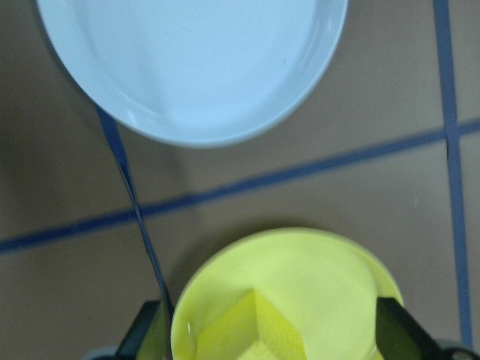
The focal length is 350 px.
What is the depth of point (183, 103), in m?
0.241
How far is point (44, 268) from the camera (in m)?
0.273
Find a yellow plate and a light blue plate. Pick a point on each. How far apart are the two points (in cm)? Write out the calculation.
Yellow plate: pixel (300, 256), depth ≈ 27.3 cm
Light blue plate: pixel (196, 61), depth ≈ 23.5 cm
Difference in the image plane ≈ 16.0 cm
Depth difference = 27.3 - 23.5 = 3.8 cm
Total distance = √(difference in the image plane² + depth difference²) = √(16.0² + 3.8²) = 16.4 cm
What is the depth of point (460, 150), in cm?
25.8
